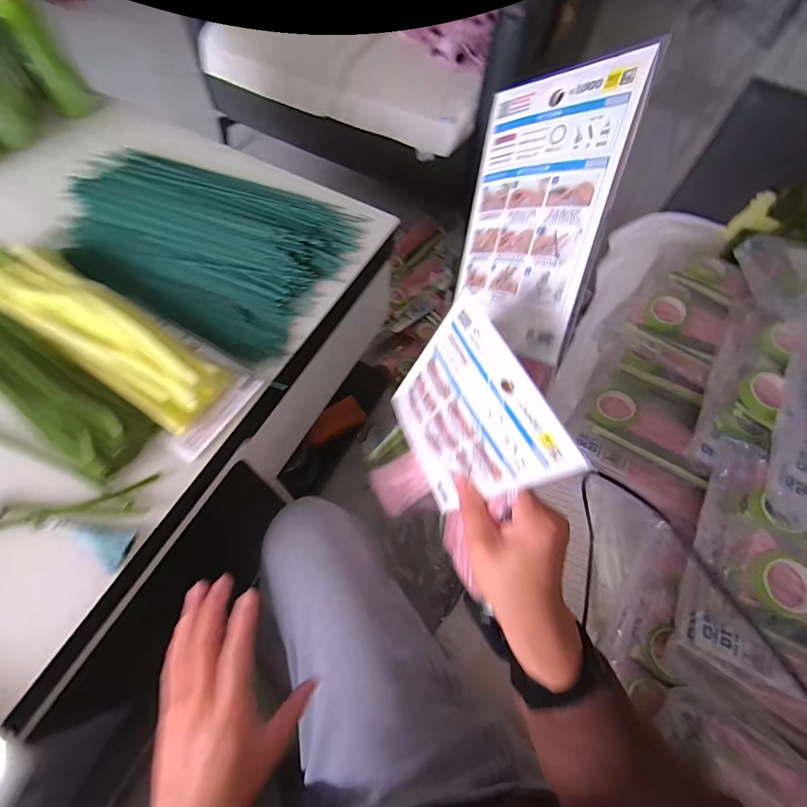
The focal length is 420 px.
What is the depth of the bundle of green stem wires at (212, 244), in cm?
53.9
